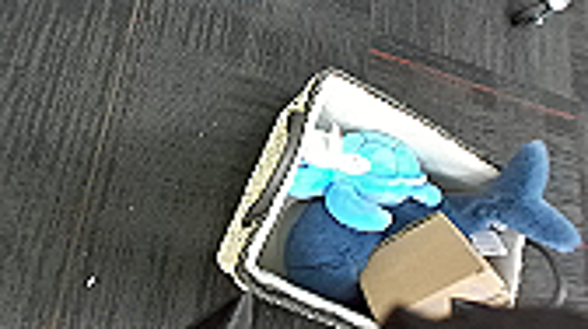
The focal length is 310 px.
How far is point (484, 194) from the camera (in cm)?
45.1
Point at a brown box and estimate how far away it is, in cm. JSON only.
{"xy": [425, 271], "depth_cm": 35.8}
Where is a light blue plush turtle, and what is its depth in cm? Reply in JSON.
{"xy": [358, 169], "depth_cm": 41.9}
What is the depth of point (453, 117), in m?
0.69
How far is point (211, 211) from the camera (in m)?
0.49
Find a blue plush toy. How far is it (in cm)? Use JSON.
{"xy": [330, 246], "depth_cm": 39.9}
